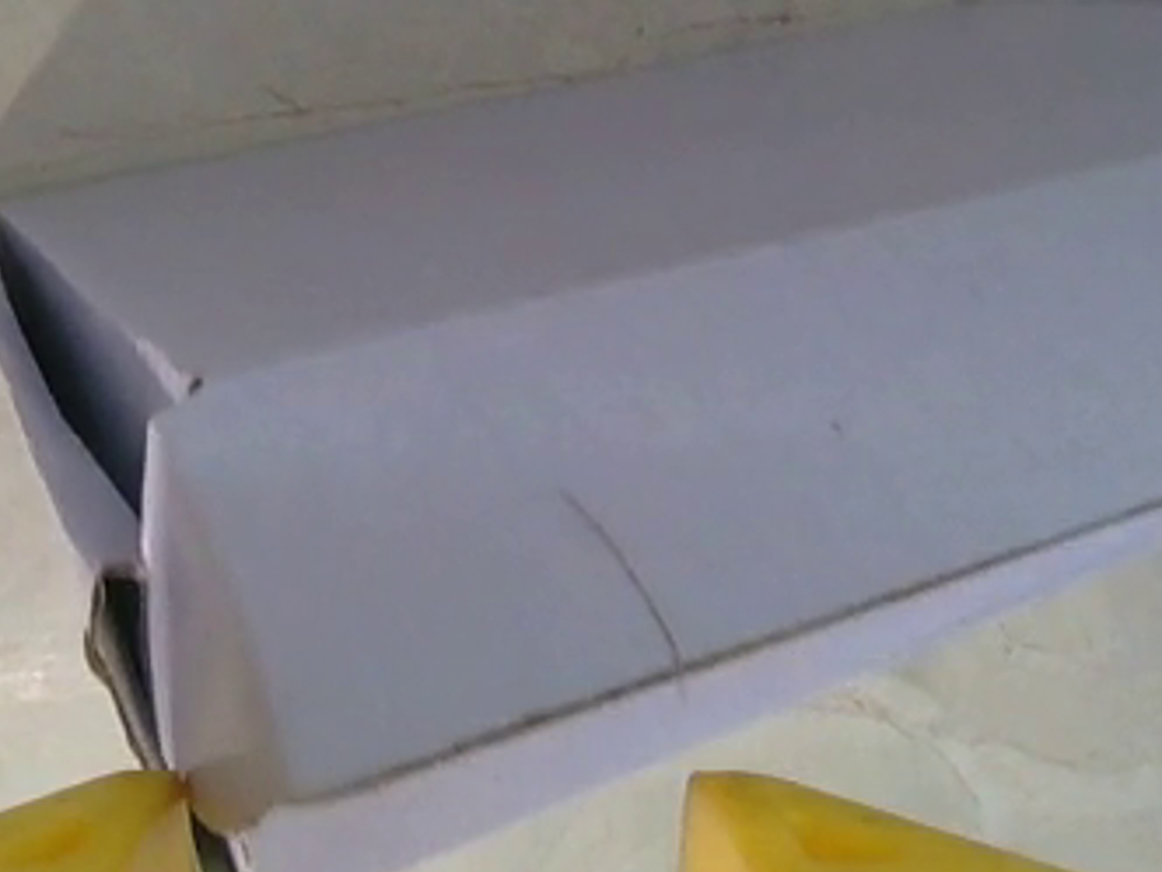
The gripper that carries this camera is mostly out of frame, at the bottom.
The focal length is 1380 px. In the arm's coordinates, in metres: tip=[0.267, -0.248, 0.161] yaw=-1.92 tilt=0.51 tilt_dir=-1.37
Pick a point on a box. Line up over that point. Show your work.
Box: at (803, 390)
Where the gripper would land: (50, 391)
Gap right in the image ≈ 0.032 m
Gap up in the image ≈ 0.027 m
Image right, in the arm's axes = (cos(yaw), sin(yaw)) = (cos(-1.92), sin(-1.92)) = (-0.342, -0.940)
Image up, in the arm's axes = (-sin(yaw), cos(yaw)) = (0.940, -0.342)
Move = gap right × image right + gap up × image up = 0.032 × (-0.342, -0.940) + 0.027 × (0.940, -0.342) = (0.014, -0.039) m
Target = tip + move = (0.267, -0.248) + (0.014, -0.039) = (0.281, -0.287) m
Distance to move = √(0.014² + (-0.039)²) = 0.041 m
Lined up already (within 0.02 m)? 0.041 ≥ 0.02, so no
